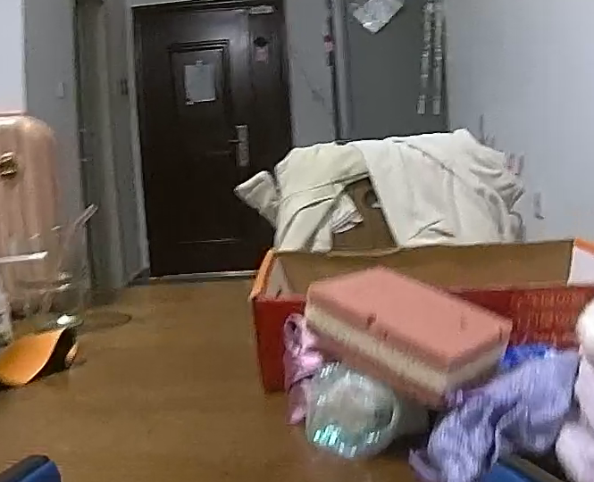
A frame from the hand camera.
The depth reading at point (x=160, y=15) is 4.9 m.
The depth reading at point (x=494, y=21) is 2.5 m.
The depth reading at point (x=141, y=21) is 4.9 m.
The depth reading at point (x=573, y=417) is 0.3 m.
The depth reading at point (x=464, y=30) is 2.9 m.
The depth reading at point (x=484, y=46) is 2.6 m.
